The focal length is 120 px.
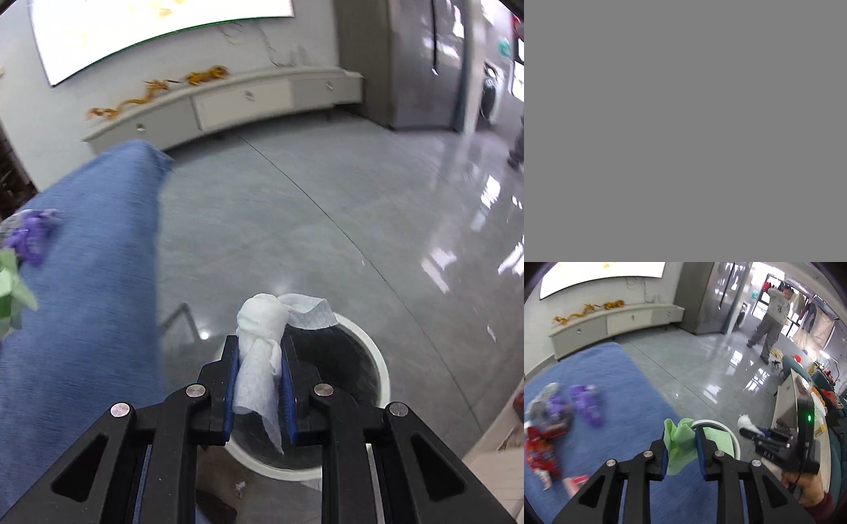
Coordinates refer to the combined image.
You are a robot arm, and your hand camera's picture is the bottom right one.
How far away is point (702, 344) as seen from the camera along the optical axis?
5.150 ft

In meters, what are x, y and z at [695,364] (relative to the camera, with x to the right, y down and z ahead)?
(0.111, -0.328, 1.186)

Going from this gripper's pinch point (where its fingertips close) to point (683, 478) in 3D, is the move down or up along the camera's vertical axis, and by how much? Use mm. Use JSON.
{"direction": "down", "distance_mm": 76}

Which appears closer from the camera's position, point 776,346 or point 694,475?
point 694,475

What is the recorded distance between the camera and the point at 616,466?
2.51 inches

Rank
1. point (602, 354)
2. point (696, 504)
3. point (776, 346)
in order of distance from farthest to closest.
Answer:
point (776, 346)
point (602, 354)
point (696, 504)

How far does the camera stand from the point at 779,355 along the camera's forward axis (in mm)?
2441

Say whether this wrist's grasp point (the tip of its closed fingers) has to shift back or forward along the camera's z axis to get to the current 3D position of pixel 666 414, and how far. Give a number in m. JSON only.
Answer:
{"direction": "forward", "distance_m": 0.072}

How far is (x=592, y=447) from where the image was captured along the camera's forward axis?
13.3 cm

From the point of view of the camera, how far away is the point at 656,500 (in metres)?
0.114

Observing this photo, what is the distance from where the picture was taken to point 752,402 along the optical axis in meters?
1.034

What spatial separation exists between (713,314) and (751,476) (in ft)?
6.988

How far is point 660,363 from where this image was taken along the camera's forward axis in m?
1.069

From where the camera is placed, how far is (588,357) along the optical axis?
0.245 metres

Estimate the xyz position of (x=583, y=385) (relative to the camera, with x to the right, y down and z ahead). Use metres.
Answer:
(-0.205, -0.025, 0.192)

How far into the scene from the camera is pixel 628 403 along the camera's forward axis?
0.650 feet

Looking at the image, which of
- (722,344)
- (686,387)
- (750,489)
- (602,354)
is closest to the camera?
(750,489)

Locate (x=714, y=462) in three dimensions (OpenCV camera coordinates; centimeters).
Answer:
(2.1, 4.4, 7.5)

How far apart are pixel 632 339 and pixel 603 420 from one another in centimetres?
140.1

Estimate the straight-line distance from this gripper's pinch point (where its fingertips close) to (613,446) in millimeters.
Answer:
106

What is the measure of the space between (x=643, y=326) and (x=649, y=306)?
282 millimetres

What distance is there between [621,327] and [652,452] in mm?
1453

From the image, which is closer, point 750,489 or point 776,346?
point 750,489

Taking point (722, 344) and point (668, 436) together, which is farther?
point (722, 344)

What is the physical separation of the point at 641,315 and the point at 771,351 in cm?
329.9

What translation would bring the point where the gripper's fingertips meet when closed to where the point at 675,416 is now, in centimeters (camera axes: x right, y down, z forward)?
(-1.2, -0.3, 7.5)

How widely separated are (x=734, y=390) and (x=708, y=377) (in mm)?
265
